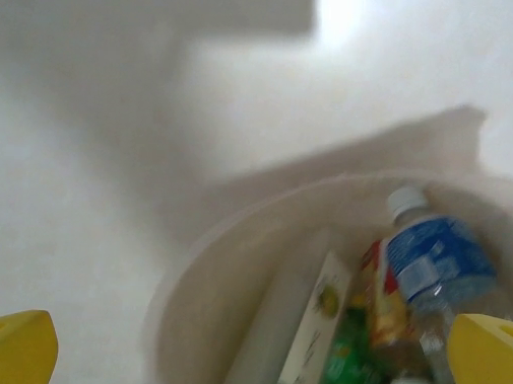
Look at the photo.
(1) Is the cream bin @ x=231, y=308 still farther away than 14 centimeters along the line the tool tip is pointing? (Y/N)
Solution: Y
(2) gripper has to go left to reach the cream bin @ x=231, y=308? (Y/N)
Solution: Y
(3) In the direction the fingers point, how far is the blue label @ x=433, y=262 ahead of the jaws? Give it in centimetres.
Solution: Projected onto the approach axis, the distance from the fingertips to the blue label @ x=433, y=262 comes to 15 centimeters.
